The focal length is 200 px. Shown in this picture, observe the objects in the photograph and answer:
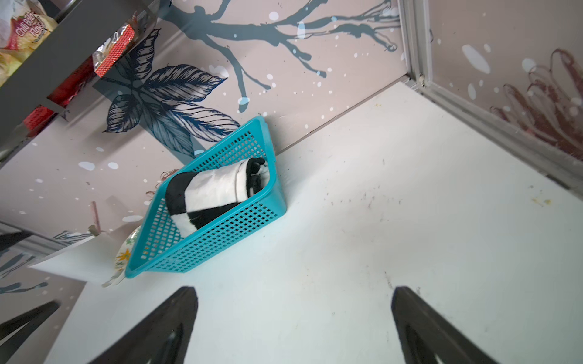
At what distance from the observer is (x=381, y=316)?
0.25m

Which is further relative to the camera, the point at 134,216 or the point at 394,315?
the point at 134,216

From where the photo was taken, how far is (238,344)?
0.31 meters

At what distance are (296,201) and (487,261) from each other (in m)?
0.29

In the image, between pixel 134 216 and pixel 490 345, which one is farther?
pixel 134 216

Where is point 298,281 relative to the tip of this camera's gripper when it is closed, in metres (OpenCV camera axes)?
(0.010, 0.097, 0.227)

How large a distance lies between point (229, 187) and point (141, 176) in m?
0.42

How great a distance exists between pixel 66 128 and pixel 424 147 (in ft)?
2.71

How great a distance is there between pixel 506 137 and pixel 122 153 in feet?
2.84

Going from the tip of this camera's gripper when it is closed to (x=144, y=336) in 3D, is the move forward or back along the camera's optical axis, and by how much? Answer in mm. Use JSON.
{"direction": "back", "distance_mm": 30}

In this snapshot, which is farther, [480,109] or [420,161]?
[480,109]

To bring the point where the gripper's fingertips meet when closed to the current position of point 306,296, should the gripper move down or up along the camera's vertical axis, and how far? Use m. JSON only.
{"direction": "down", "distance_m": 0.109}

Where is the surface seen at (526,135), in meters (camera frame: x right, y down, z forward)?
(0.380, -0.068, 0.329)

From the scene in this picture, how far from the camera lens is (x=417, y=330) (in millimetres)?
77

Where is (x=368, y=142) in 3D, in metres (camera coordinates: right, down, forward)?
(0.160, -0.073, 0.426)

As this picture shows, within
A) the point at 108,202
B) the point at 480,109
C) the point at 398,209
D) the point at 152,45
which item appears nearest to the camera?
the point at 398,209

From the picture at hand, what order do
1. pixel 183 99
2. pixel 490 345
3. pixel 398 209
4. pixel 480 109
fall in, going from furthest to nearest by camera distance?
pixel 183 99
pixel 480 109
pixel 398 209
pixel 490 345

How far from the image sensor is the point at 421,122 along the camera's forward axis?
1.288ft

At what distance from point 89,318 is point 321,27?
2.854 feet

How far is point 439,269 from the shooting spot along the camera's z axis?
249 mm

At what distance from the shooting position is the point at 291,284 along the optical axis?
322mm

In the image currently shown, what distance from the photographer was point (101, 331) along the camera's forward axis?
47.0 centimetres

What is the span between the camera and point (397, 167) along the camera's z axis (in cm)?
35.6

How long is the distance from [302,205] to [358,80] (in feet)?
1.13

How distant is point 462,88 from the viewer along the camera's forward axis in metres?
0.41

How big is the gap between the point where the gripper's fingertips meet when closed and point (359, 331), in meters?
0.21

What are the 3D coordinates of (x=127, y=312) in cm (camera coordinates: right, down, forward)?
(-37.7, 28.2, 46.7)
